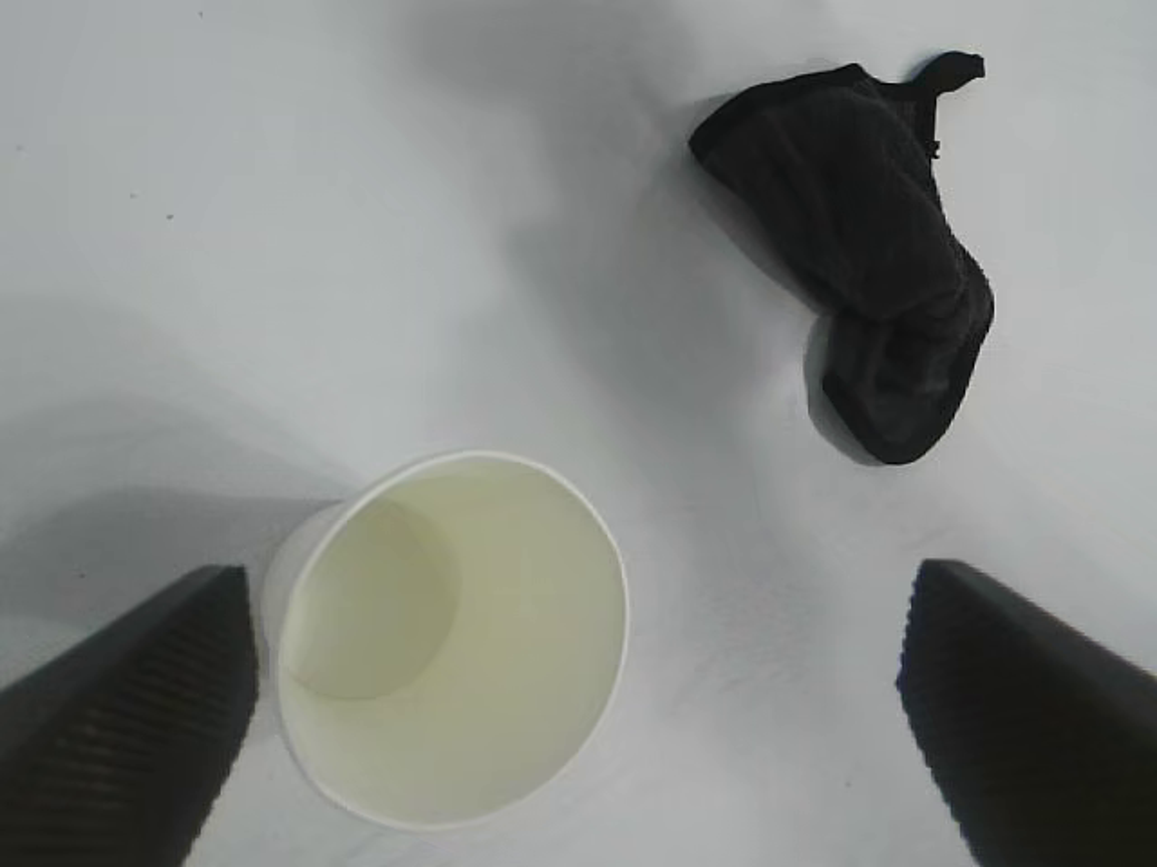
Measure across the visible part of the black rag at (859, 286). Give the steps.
Real size: about 13.6 cm
Endpoints: (833, 71), (881, 460)
Apparent size = sqrt((881 - 833)^2 + (460 - 71)^2) = 392 px
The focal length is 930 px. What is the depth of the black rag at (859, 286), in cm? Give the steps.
Depth = focal length * real size / apparent size = 930 * 13.6 / 392 = 32.3 cm
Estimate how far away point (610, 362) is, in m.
0.283
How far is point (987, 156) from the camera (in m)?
0.377
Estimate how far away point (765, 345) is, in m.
0.313
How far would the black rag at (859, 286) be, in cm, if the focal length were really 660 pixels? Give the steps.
Depth = focal length * real size / apparent size = 660 * 13.6 / 392 = 22.9 cm
